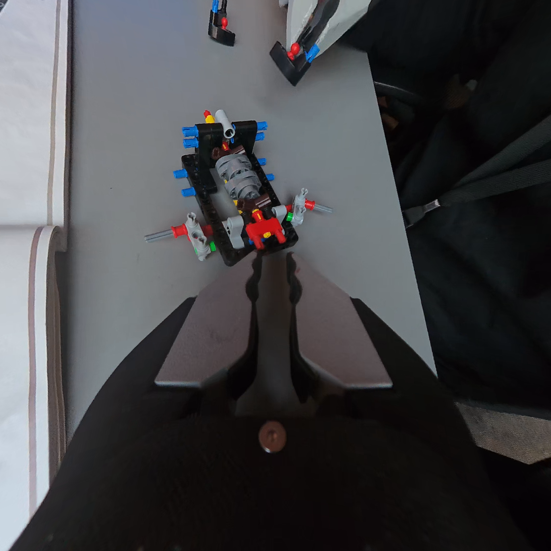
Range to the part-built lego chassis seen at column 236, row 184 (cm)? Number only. 15.1
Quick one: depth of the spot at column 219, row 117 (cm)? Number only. 14.4
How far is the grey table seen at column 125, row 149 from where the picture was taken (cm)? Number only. 16.1
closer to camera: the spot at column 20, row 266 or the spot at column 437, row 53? spot at column 20, row 266
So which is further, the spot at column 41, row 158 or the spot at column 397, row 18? spot at column 397, row 18
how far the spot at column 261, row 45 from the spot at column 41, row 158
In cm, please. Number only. 23.7
